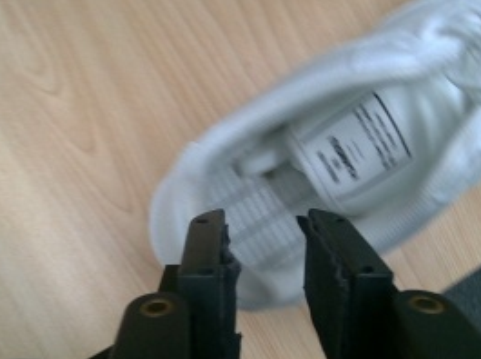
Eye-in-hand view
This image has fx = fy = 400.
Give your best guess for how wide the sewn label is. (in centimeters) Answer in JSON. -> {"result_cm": 4.3}
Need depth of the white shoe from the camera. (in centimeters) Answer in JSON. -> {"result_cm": 18.0}
